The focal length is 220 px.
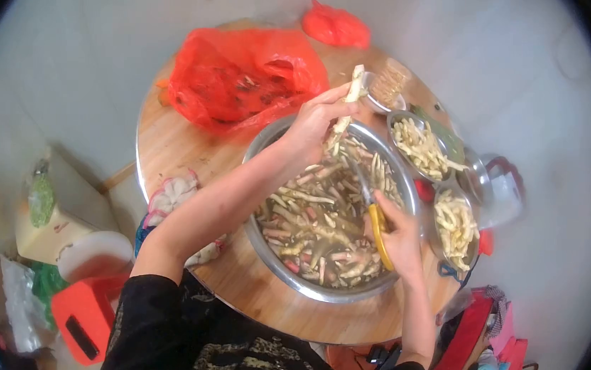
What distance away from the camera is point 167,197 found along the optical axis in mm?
366

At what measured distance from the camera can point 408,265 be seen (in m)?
0.278

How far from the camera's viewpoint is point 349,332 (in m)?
0.383

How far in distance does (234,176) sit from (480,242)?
145.7cm

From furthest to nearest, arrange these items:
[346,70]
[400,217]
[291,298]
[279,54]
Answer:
[346,70] > [279,54] > [291,298] > [400,217]

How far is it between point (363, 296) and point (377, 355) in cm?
65.6

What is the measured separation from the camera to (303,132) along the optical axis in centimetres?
28.6

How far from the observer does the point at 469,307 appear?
1.111 meters

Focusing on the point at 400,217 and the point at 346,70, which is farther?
the point at 346,70

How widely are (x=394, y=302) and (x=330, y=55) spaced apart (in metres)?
0.877

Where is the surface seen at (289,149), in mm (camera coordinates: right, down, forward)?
(-7, -46, 285)

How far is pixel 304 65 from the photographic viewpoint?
419 mm

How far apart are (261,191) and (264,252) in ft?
0.302

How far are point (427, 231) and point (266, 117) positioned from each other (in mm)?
540

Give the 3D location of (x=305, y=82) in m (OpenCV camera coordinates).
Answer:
(0.022, -0.206, 0.408)

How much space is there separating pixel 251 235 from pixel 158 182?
10.00 inches

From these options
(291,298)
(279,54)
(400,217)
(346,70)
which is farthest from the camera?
(346,70)

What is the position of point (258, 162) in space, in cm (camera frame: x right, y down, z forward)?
(-4.8, -3.0, 28.4)

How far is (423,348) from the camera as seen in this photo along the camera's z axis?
0.269m

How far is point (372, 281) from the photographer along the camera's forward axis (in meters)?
0.349

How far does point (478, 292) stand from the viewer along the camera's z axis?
42.88 inches

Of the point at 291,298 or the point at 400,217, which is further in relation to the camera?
the point at 291,298
